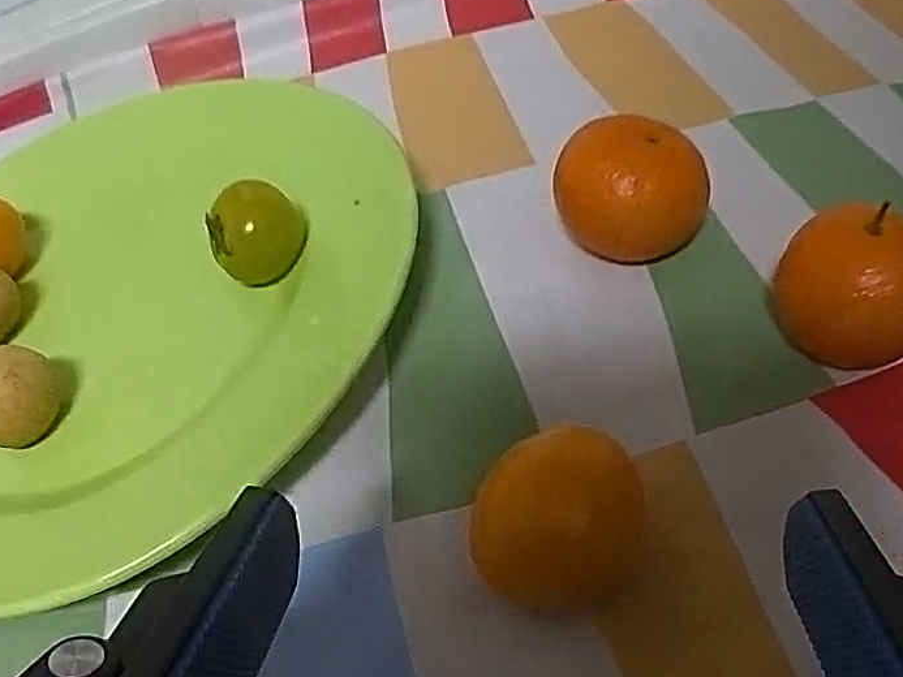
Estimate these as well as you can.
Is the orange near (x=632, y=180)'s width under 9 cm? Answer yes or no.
yes
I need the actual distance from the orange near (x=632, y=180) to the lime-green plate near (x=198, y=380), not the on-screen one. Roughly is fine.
12 cm
